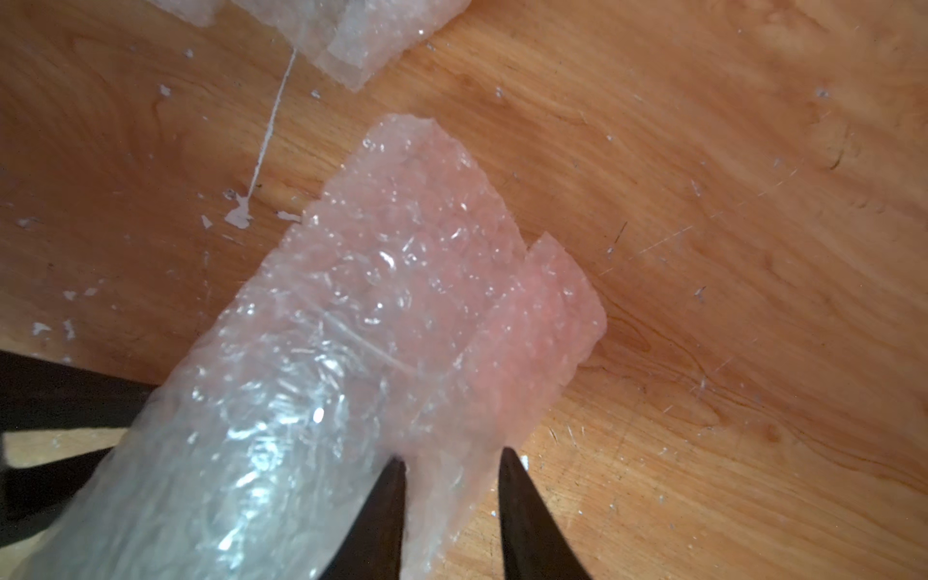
How far is the bubble wrap at column 349, row 35 displaced sideways from the gripper fingers? Answer in centimeters. Return JSON. Count left as positive.
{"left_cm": 4.5}

how far away is the bubble wrap at column 349, row 35 from the camera in this shot
Answer in centimeters. Return JSON.
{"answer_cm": 13.7}

Please tell me if, in the camera image, the end effector must shift up or down to be aimed at the bubble wrap at column 349, row 35. Return JSON.
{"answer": "up"}

